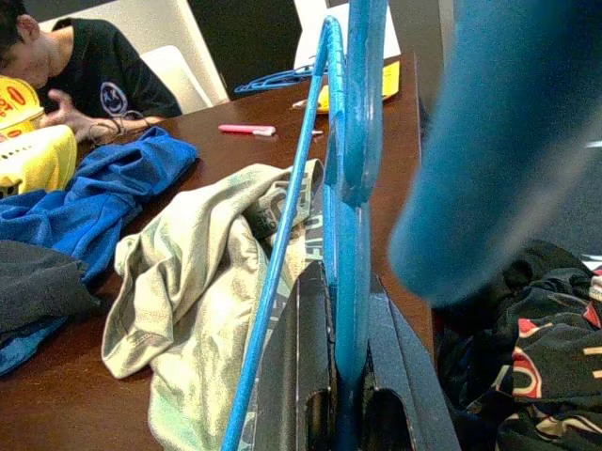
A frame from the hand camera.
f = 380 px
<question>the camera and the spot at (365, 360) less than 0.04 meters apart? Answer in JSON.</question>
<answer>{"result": false}</answer>
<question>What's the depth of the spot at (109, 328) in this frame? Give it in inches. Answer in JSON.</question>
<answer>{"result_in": 10.3}</answer>
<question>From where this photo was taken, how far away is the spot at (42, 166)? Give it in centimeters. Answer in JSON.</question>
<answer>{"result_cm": 42.1}</answer>
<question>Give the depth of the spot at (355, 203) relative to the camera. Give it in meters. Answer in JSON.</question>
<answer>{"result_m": 0.065}</answer>
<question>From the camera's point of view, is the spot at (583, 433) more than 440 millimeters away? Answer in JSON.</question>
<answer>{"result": false}</answer>
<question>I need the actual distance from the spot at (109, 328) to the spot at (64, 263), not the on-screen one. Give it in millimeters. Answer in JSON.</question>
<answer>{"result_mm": 84}</answer>
